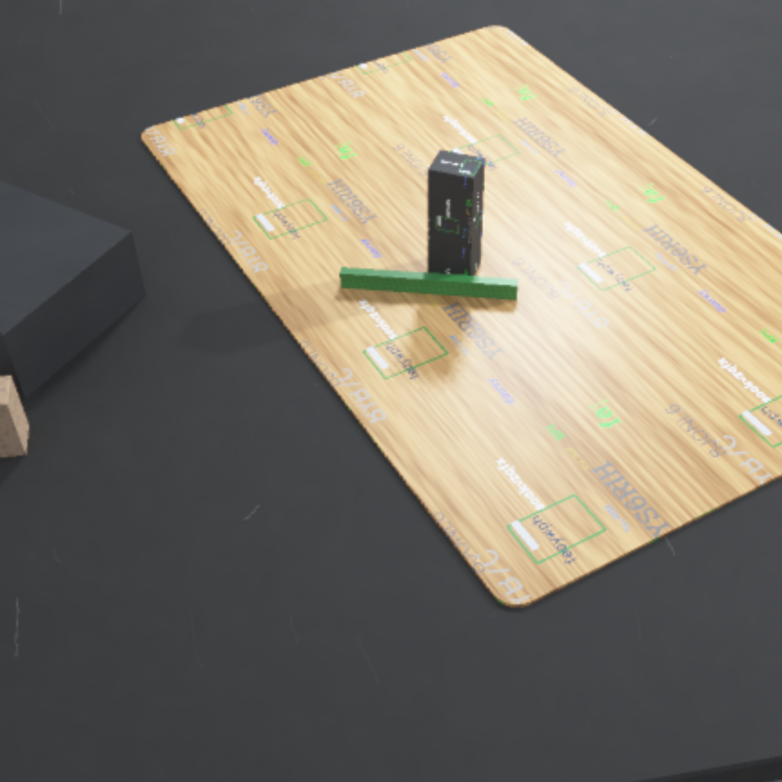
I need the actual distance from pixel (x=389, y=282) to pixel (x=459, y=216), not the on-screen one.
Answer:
7.4 centimeters
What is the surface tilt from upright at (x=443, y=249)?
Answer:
0°
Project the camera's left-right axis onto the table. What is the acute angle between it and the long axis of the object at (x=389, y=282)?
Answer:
8°
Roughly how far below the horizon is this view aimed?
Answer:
44°
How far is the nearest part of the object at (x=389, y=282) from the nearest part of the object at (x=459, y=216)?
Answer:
0.6 centimeters
